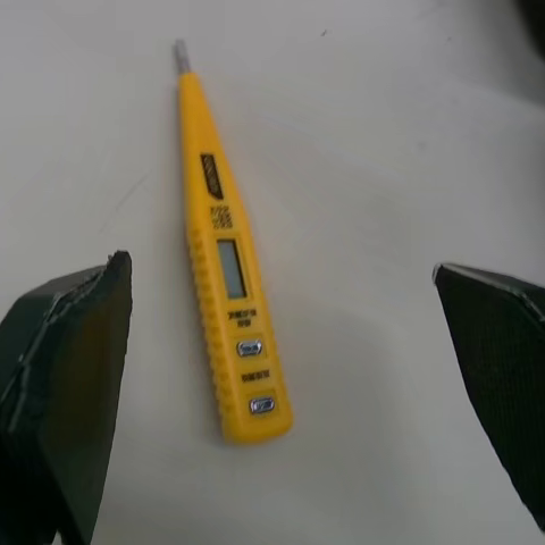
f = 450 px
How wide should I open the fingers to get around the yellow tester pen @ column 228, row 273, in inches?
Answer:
Probably around 0.8 inches.
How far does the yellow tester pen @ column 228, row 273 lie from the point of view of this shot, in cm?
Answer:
Approximately 14.0 centimeters.
